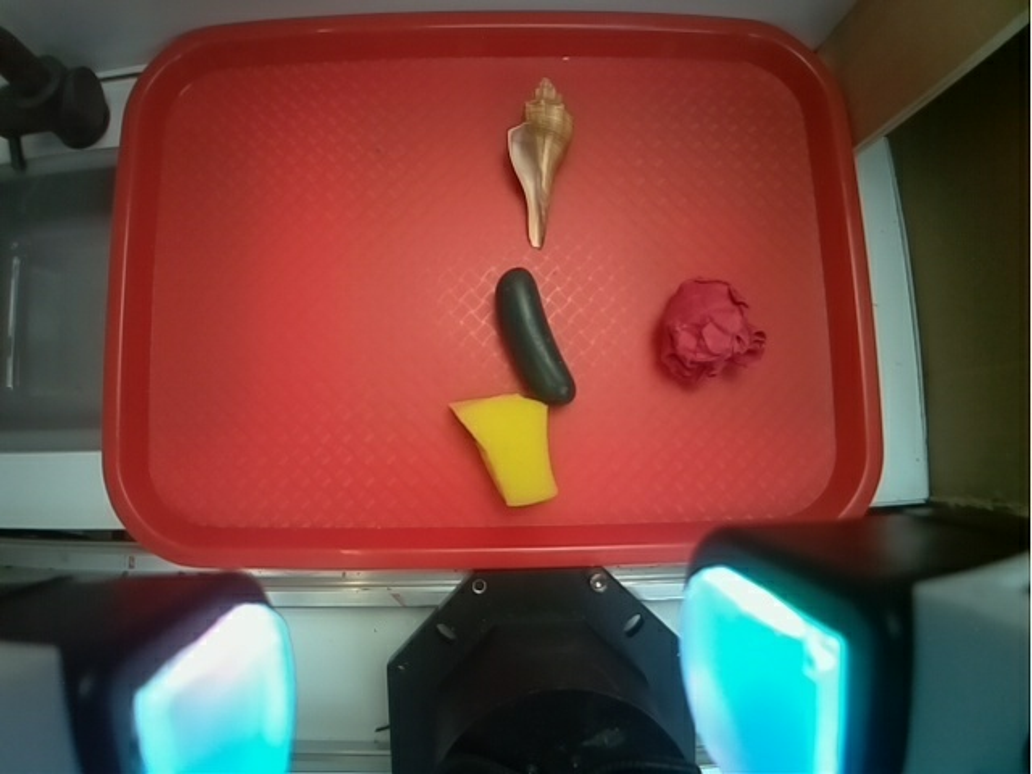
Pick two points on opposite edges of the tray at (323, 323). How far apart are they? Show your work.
True span ≈ 40.7 cm
Edges: (110, 292), (868, 292)
Span in pixels = 868 - 110 = 758 px
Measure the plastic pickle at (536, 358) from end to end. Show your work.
True span ≈ 7.0 cm
Edges: (505, 275), (555, 406)
Span in pixels = √((555 - 505)² + (406 - 275)²) = 140 px
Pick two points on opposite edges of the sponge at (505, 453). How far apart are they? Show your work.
True span ≈ 5.3 cm
Edges: (497, 395), (514, 507)
Span in pixels = √((514 - 497)² + (507 - 395)²) = 113 px
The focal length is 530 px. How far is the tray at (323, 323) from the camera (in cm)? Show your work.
Depth = focal length · true span / span in pixels = 530 · 40.7 / 758 = 28.5 cm
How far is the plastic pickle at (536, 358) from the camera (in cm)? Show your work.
Depth = focal length · true span / span in pixels = 530 · 7.0 / 140 = 26.5 cm
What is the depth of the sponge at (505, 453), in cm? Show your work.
Depth = focal length · true span / span in pixels = 530 · 5.3 / 113 = 24.9 cm
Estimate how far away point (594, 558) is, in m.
0.26
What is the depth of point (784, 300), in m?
0.29
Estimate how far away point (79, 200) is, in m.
0.29
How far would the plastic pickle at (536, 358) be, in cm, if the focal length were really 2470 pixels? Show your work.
Depth = focal length · true span / span in pixels = 2470 · 7.0 / 140 = 123.5 cm
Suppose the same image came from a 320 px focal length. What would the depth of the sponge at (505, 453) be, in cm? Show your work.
Depth = focal length · true span / span in pixels = 320 · 5.3 / 113 = 15.0 cm
